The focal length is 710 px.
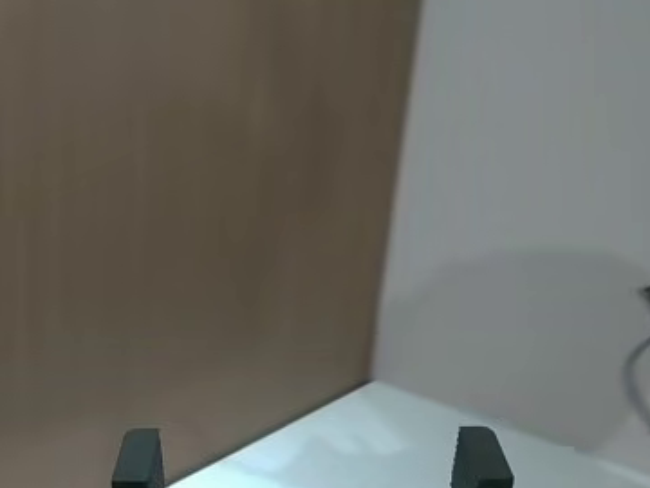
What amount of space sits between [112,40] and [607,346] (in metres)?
0.638

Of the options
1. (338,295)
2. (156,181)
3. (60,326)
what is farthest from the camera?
(338,295)

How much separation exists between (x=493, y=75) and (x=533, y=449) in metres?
0.449

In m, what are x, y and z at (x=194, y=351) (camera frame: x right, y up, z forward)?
(-0.122, -0.100, 0.652)

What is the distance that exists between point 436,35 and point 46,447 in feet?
2.099

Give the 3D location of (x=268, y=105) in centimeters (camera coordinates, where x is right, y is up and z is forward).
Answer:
(-5.4, 12.7, 67.0)

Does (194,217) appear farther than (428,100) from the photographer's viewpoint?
No

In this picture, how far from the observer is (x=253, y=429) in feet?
2.505

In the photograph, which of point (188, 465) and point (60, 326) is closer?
point (60, 326)

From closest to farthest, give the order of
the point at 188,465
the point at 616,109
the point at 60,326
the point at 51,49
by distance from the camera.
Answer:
the point at 51,49 < the point at 60,326 < the point at 188,465 < the point at 616,109

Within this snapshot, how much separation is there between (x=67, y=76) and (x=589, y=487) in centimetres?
67.8

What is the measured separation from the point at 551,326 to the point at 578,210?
0.142 metres

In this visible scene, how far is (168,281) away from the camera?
60.4 centimetres

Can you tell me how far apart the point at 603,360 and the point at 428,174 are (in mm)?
306

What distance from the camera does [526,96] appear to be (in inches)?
33.02

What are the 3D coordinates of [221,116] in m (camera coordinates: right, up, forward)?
(-0.090, 0.109, 0.619)

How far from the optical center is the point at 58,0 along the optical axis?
18.13 inches

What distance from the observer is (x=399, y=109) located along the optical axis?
2.921 ft

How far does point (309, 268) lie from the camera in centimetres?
79.4

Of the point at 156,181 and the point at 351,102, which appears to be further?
the point at 351,102

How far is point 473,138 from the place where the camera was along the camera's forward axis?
0.877 m

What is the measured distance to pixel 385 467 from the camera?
75.2 centimetres

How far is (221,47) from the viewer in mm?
601
